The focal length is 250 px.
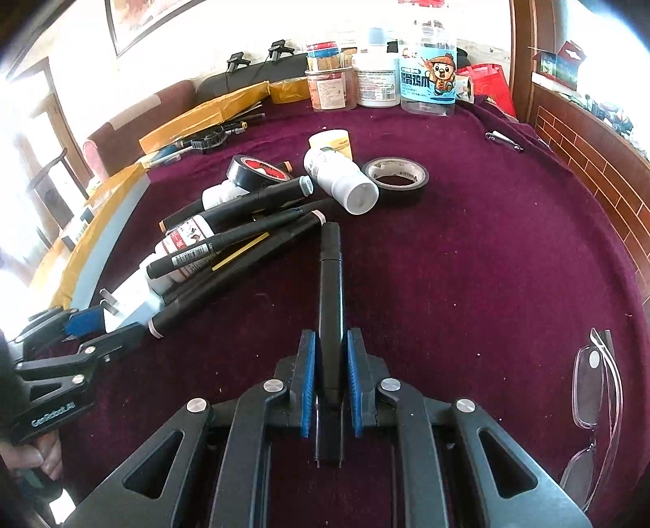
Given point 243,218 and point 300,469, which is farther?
point 243,218

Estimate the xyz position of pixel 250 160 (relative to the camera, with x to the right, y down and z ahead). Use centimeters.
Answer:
(-6.4, -9.6, 18.8)

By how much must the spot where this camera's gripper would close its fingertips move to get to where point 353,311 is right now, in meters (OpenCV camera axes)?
(0.014, -0.015, 0.011)

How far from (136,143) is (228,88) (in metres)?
0.67

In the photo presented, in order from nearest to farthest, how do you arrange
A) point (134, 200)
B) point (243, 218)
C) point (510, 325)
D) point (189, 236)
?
point (510, 325) < point (189, 236) < point (243, 218) < point (134, 200)

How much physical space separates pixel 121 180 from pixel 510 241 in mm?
520

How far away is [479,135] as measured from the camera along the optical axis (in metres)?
0.27

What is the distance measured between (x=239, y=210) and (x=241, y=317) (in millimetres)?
78

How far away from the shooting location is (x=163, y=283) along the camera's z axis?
14.9 centimetres

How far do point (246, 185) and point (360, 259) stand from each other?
0.345ft

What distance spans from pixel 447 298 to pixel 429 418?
8.9 cm

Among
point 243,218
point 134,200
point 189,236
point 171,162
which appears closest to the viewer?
point 189,236

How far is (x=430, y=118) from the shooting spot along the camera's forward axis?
12.53 inches

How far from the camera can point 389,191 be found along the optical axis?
18.0 cm

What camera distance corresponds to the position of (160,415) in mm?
109

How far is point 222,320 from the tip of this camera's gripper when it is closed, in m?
0.07

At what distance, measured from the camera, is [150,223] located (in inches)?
9.35

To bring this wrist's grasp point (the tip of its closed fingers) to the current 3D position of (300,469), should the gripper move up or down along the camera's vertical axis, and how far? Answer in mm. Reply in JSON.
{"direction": "down", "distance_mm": 55}

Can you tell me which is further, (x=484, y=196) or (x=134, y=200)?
(x=134, y=200)

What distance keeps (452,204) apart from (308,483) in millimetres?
219

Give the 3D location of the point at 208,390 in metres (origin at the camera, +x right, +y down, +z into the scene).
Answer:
(-0.067, 0.066, 0.119)

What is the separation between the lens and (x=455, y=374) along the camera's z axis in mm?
109

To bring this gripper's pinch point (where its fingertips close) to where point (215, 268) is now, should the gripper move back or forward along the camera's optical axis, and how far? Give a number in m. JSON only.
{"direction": "forward", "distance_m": 0.029}

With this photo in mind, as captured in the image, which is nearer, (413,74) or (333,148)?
(333,148)

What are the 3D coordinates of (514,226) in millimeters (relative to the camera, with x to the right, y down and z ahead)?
(159, -40, 164)

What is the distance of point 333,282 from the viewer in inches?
5.20

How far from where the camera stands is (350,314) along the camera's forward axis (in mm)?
139
